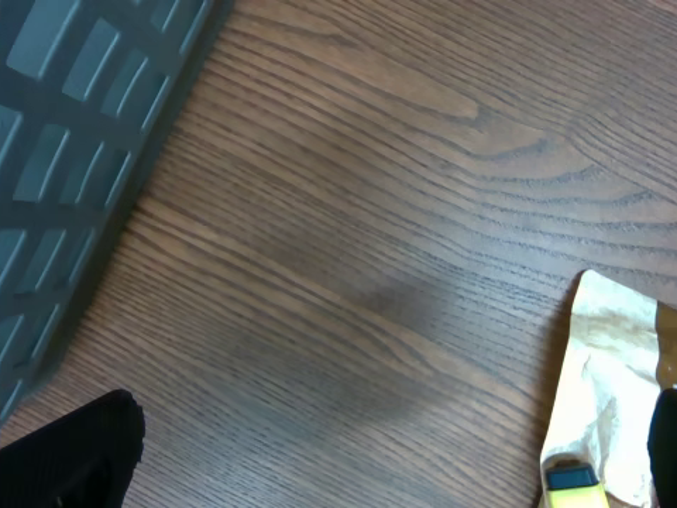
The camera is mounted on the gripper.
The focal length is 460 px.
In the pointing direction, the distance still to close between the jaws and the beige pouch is 0.112m.
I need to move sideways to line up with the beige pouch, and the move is 0.129m to the right.
